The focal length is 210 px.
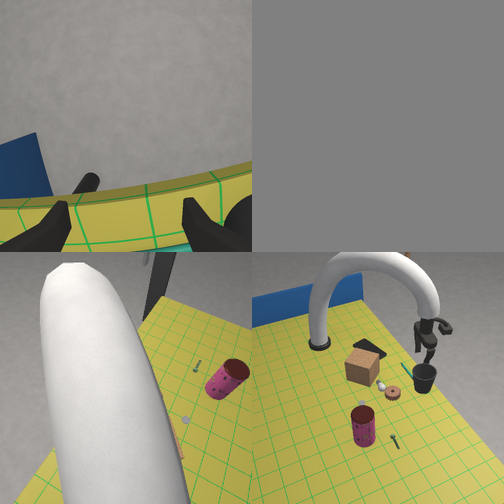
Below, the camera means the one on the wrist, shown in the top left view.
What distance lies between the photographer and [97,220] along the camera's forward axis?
15.9 cm

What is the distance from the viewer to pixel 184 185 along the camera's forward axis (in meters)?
0.161

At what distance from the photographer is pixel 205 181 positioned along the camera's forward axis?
0.158 metres

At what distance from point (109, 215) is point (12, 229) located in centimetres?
10.3

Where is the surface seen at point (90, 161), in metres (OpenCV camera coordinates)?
(-0.180, 0.179, 1.042)

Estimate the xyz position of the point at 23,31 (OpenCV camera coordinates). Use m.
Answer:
(-0.566, -0.515, 0.972)

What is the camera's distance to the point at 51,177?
3.509ft

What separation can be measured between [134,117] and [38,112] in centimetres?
50.1

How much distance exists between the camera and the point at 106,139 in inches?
40.22

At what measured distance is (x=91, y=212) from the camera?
15.9 centimetres

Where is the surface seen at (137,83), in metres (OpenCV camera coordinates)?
(0.055, -0.200, 0.976)

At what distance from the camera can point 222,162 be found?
1.001 meters

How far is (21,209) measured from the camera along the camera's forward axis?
0.545ft

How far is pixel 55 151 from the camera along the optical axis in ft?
3.436

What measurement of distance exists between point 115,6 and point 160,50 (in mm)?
321
